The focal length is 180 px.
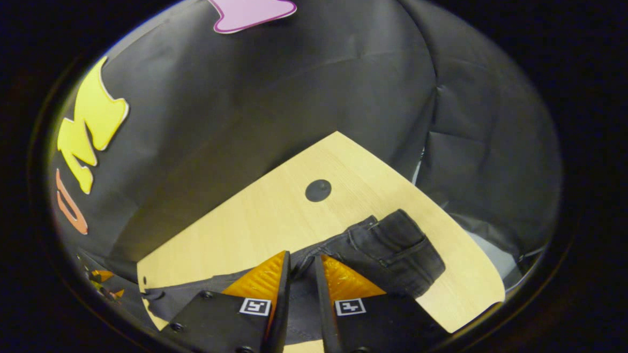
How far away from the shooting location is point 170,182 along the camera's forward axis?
0.284m

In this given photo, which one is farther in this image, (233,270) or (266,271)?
(233,270)

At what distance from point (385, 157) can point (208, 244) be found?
53.6 cm

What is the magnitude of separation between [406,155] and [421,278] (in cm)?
46.0

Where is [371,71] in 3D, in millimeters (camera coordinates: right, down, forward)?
(134, -271, 308)

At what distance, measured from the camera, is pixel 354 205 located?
10.74 inches

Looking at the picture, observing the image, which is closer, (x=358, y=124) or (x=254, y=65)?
(x=254, y=65)

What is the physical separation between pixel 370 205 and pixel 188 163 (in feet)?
1.166

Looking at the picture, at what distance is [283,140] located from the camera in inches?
14.57

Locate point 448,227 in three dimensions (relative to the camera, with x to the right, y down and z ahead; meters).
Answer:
(0.190, 0.078, 0.177)

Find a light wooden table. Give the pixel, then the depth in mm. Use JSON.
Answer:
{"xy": [260, 222], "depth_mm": 319}

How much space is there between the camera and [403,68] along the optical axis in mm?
300

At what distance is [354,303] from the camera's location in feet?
0.204

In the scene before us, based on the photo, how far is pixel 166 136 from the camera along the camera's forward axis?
221 millimetres

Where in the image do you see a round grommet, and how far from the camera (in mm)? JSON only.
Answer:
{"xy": [319, 189], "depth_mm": 321}

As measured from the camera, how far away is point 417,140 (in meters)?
0.482

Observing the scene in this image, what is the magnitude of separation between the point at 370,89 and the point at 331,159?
0.702ft

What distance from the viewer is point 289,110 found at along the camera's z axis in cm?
32.6

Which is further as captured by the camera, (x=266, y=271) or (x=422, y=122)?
(x=422, y=122)
